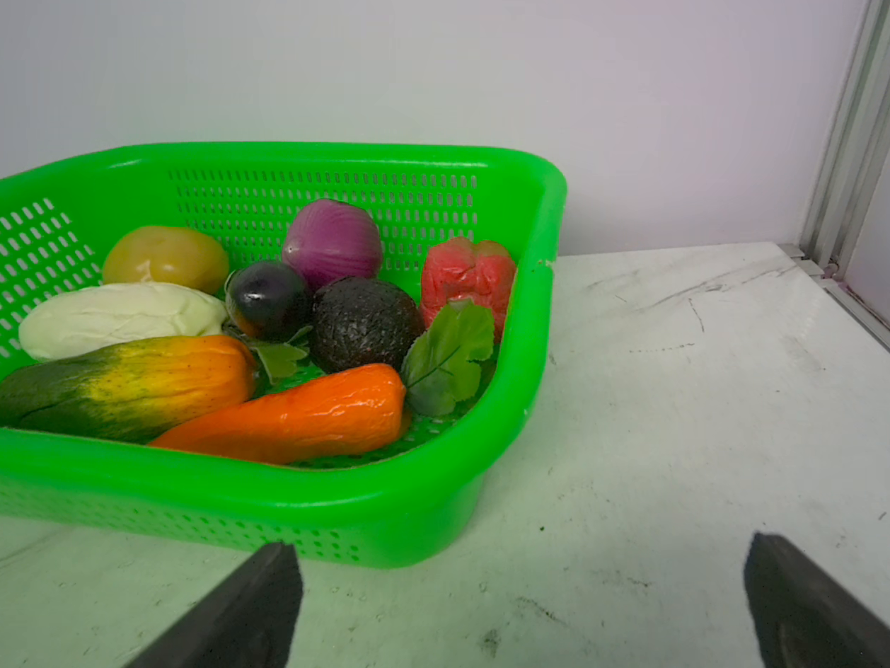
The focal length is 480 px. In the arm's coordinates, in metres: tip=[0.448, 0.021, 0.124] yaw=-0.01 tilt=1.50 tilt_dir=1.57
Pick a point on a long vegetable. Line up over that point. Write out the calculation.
Long vegetable: pixel (126, 386)
Going straight down, the gripper lands: below the image
Offset right in the image ≈ -0.195 m
Offset up in the image ≈ 0.126 m
Image right, in the arm's axes = (cos(yaw), sin(yaw)) = (cos(-0.01), sin(-0.01)) = (1.000, -0.010)
Image up, in the arm's axes = (-sin(yaw), cos(yaw)) = (0.010, 1.000)
Move = offset right × image right + offset up × image up = -0.195 × (1.000, -0.010) + 0.126 × (0.010, 1.000) = (-0.194, 0.128) m
Goal = tip + move = (0.448, 0.021) + (-0.194, 0.128) = (0.254, 0.149) m
Distance to move = √((-0.194)² + 0.128²) = 0.232 m
Lined up already (within 0.02 m)? 0.232 ≥ 0.02, so no
